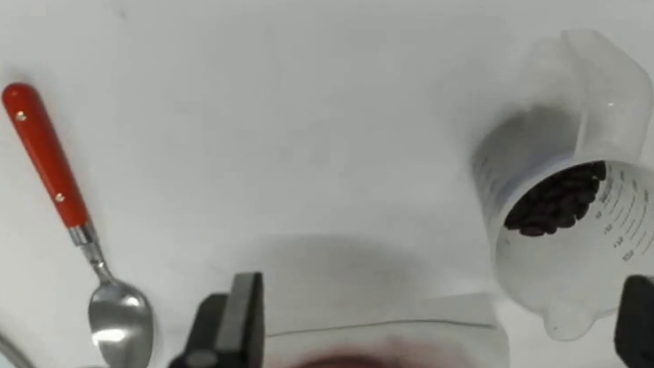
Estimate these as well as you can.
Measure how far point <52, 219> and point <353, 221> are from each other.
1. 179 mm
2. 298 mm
1
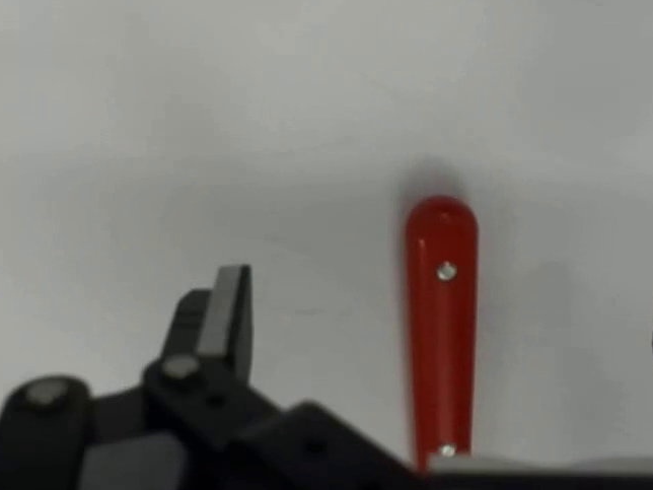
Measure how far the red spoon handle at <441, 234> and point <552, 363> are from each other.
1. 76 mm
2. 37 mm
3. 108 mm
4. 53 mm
4
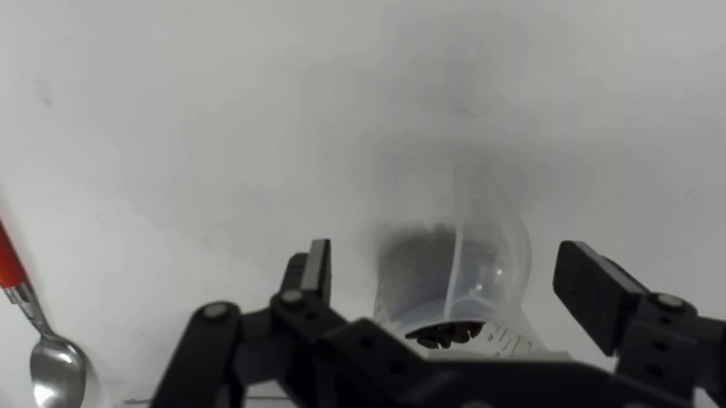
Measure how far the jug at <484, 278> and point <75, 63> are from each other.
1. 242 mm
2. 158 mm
1
